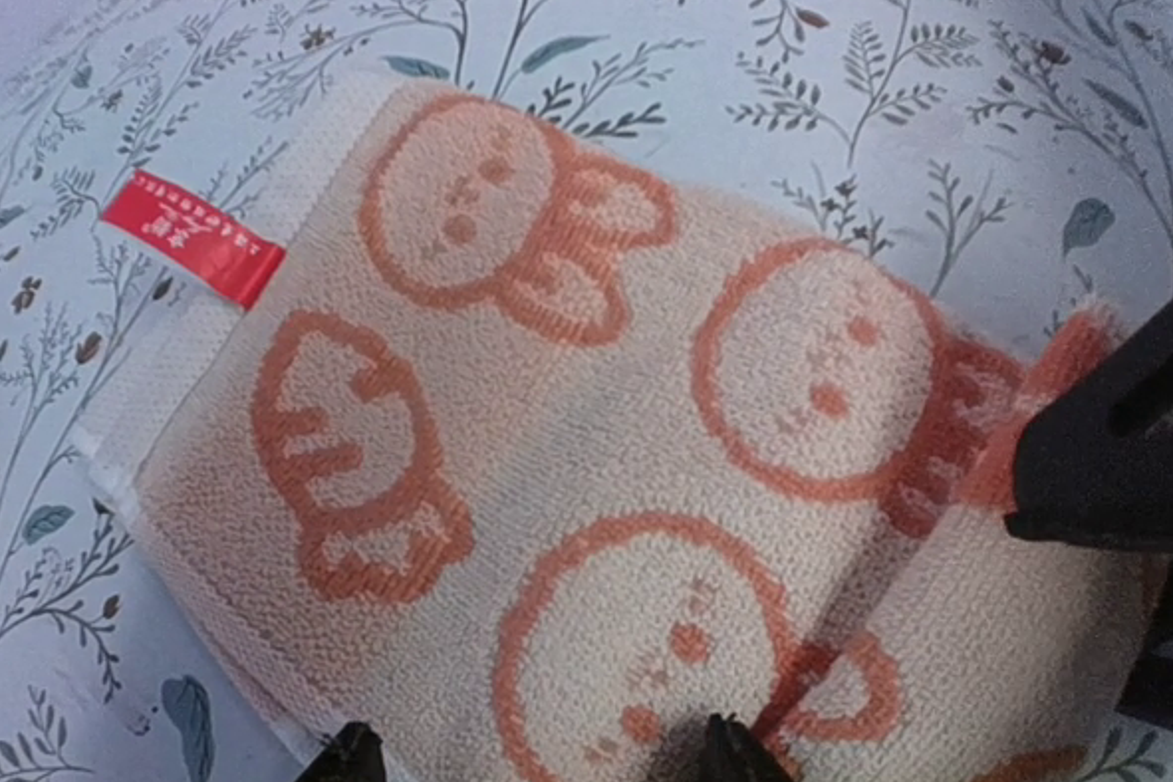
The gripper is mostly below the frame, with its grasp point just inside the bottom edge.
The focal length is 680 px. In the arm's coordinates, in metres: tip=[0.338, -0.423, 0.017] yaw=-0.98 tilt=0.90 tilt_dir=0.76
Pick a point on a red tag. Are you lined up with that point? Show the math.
Red tag: at (197, 235)
Spot straight below the gripper: (544, 755)
Gap right in the picture ≈ -0.072 m
Gap up in the picture ≈ 0.096 m
Picture right, in the arm's axes = (cos(yaw), sin(yaw)) = (cos(-0.98), sin(-0.98)) = (0.557, -0.830)
Picture up, in the arm's axes = (-sin(yaw), cos(yaw)) = (0.830, 0.557)
Move = gap right × picture right + gap up × picture up = -0.072 × (0.557, -0.830) + 0.096 × (0.830, 0.557) = (0.040, 0.113) m
New position = tip + move = (0.338, -0.423) + (0.040, 0.113) = (0.378, -0.310) m
Length of the move = √(0.040² + 0.113²) = 0.120 m
Lined up (within 0.02 m)? 0.120 ≥ 0.02, so no
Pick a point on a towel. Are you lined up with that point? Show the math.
Towel: at (572, 457)
Spot straight below the gripper: (544, 755)
Gap right in the picture ≈ 0.005 m
Gap up in the picture ≈ 0.047 m
Picture right, in the arm's axes = (cos(yaw), sin(yaw)) = (cos(-0.98), sin(-0.98)) = (0.557, -0.830)
Picture up, in the arm's axes = (-sin(yaw), cos(yaw)) = (0.830, 0.557)
Move = gap right × picture right + gap up × picture up = 0.005 × (0.557, -0.830) + 0.047 × (0.830, 0.557) = (0.042, 0.022) m
New position = tip + move = (0.338, -0.423) + (0.042, 0.022) = (0.380, -0.401) m
Length of the move = √(0.042² + 0.022²) = 0.047 m
Lined up (within 0.02 m)? 0.047 ≥ 0.02, so no
